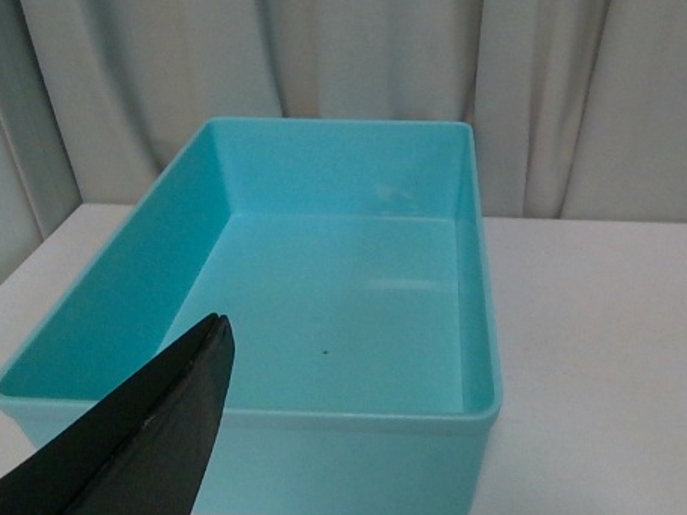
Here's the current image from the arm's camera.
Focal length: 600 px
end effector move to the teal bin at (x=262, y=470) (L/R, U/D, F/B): 8.1 cm left / 19.5 cm down / 10.8 cm forward.
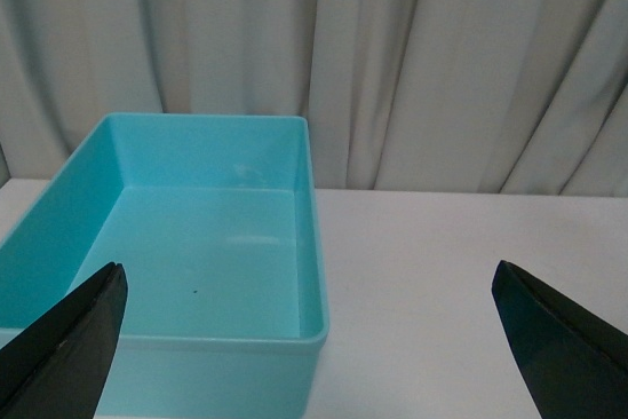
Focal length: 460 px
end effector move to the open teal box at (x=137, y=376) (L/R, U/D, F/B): 8.7 cm left / 18.8 cm down / 10.7 cm forward.
